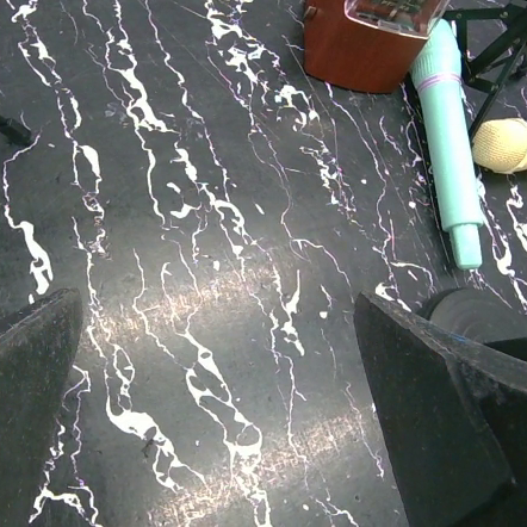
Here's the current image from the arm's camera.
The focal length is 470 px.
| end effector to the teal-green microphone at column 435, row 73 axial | 30.5 centimeters |
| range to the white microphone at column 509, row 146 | 40.4 centimeters |
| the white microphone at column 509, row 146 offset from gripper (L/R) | Right 25.1 centimeters |
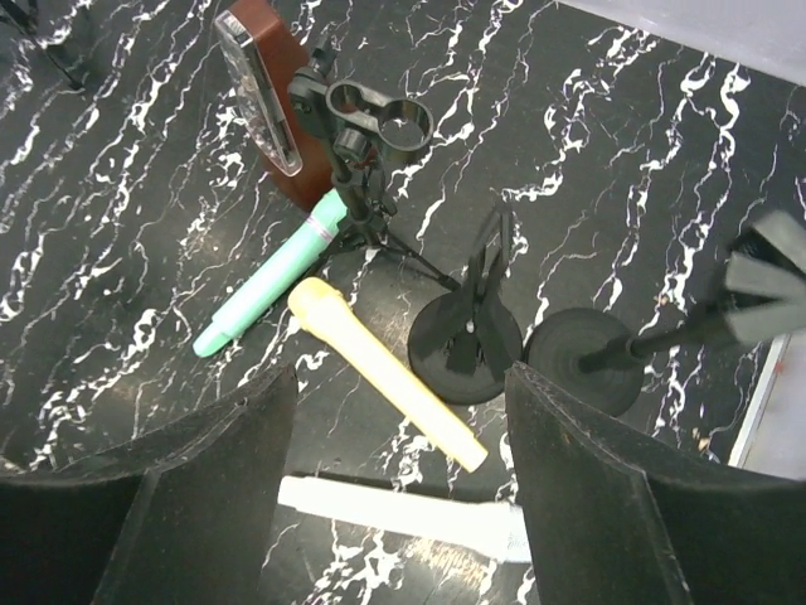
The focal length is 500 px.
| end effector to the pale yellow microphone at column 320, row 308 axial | 21.2 centimeters |
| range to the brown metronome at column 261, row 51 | 34.4 centimeters |
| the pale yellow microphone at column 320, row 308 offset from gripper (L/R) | Left 7.5 centimeters |
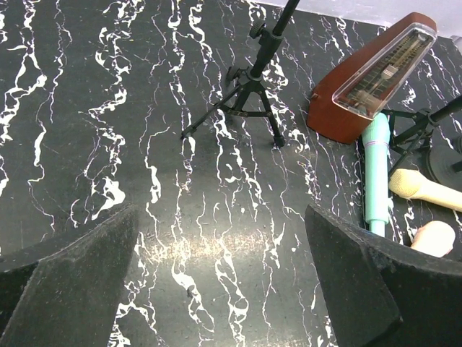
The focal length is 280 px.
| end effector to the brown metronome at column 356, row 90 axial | 28.9 centimeters |
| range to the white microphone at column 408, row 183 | 45.3 centimeters |
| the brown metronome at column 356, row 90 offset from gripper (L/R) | Right 19.9 centimeters |
